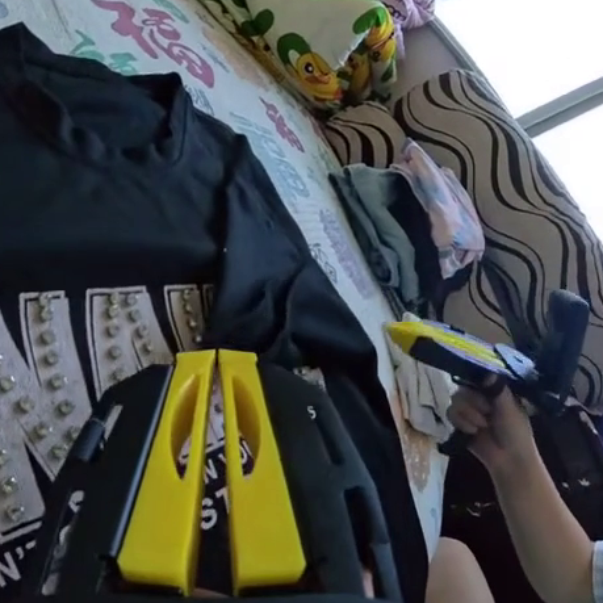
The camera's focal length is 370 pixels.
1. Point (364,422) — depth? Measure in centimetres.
38.7 cm
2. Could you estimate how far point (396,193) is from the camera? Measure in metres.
0.855 m
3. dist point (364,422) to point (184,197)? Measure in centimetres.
28.8 cm
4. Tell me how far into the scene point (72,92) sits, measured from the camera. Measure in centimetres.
23.1 cm
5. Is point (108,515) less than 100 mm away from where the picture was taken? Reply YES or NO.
YES
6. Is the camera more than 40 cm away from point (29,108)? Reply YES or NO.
NO
